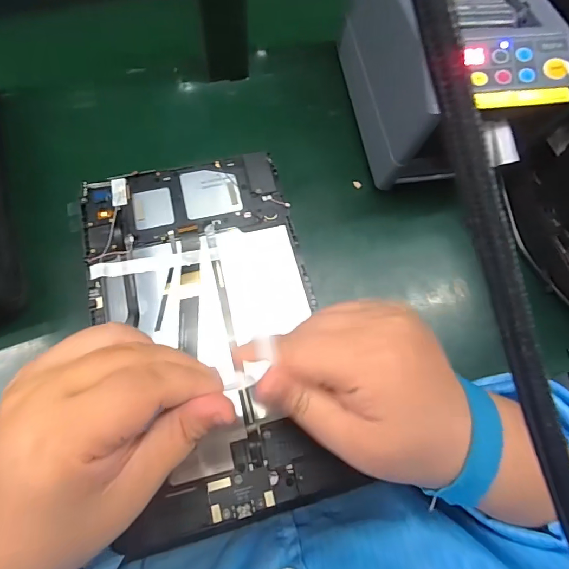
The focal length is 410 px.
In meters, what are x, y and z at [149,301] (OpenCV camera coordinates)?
(-0.092, 0.010, 0.275)

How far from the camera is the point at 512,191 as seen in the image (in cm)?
36.6

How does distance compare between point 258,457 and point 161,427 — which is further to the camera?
point 258,457

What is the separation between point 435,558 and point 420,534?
13mm

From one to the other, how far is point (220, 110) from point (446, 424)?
33.6cm

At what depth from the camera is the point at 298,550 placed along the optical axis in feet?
0.809

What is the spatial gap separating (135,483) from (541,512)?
24.0cm

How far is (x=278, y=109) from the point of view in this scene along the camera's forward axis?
0.396 m

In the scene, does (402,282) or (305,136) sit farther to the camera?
(305,136)

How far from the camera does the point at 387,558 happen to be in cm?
22.1

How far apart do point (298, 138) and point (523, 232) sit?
219 mm

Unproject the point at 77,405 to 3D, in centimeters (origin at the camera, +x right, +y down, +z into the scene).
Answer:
(-7.4, 4.2, 14.7)

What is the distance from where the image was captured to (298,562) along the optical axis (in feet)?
0.779

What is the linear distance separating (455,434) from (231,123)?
325 millimetres

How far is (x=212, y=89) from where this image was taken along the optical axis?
0.392 meters

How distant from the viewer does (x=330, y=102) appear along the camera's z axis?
401 mm

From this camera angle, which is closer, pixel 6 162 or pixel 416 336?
pixel 416 336

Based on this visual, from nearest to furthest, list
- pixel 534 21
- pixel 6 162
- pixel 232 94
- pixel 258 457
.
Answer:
pixel 258 457 → pixel 534 21 → pixel 6 162 → pixel 232 94

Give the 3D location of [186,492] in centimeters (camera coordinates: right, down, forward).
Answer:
(-5.6, 11.6, 24.1)

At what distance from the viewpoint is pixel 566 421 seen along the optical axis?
235mm

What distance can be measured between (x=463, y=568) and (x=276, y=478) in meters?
0.100

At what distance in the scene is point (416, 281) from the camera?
1.135 ft

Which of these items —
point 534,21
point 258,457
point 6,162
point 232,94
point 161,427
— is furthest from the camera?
point 232,94
